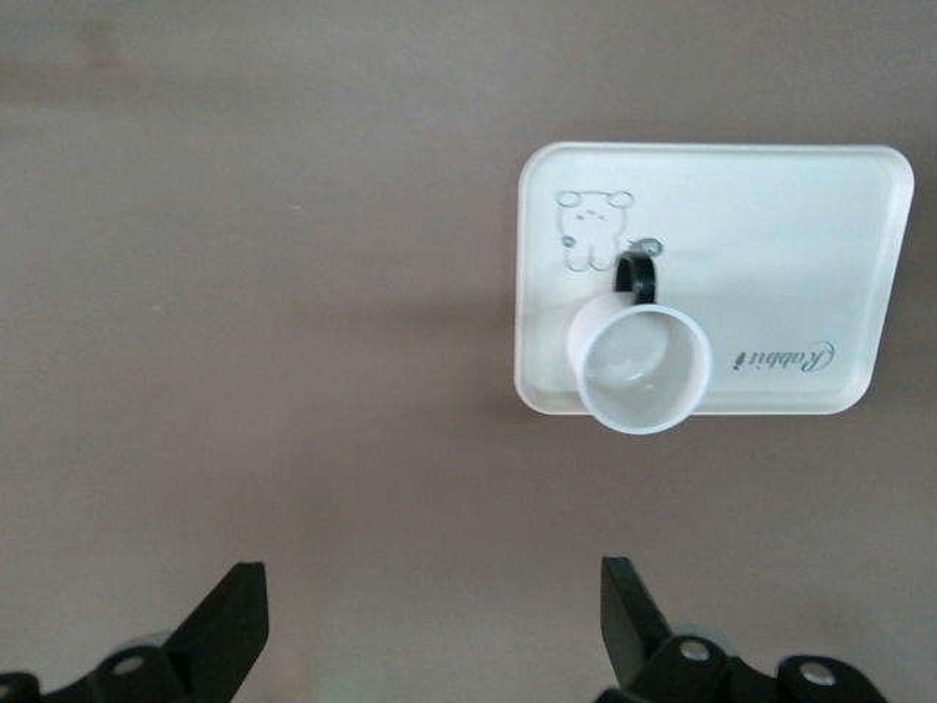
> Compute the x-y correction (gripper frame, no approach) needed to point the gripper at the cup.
151 mm to the right and 34 mm up, roughly.
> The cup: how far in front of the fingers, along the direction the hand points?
The cup is 324 mm ahead.
